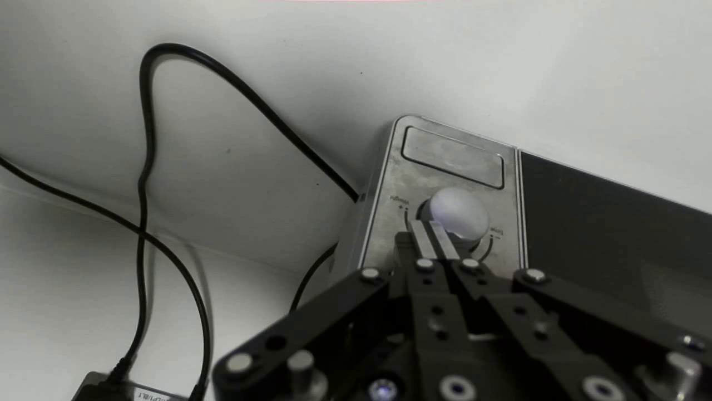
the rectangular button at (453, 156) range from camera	9 inches.
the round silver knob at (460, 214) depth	7 inches.
